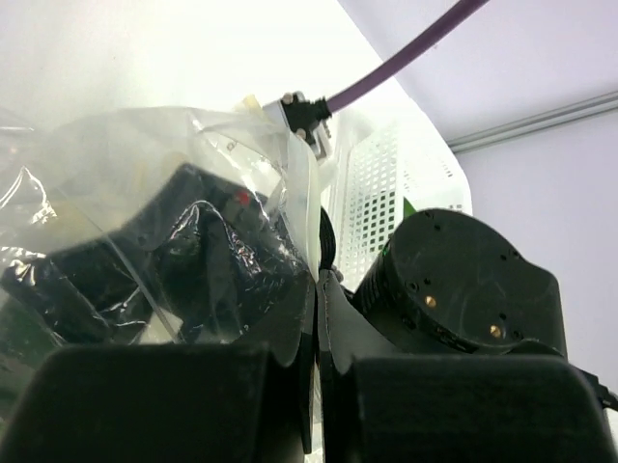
Estimate the camera's range to pixel (40, 99). Report lengths in cm. Round it.
Answer:
24 cm.
Is pixel (473, 25) nearer the camera than pixel (247, 218), or is it the reverse?
Answer:
Pixel (247, 218).
At which pixel can you see the bag, and how far away, in cm?
Answer:
(193, 183), 15 cm
